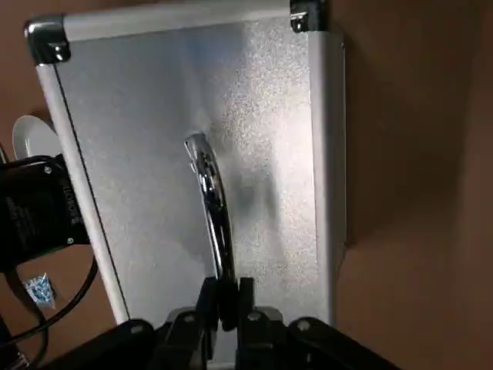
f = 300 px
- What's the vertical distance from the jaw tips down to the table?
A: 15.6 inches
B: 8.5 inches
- B
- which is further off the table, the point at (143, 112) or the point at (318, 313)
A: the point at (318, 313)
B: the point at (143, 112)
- B
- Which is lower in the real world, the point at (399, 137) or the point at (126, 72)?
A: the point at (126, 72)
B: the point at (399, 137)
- B
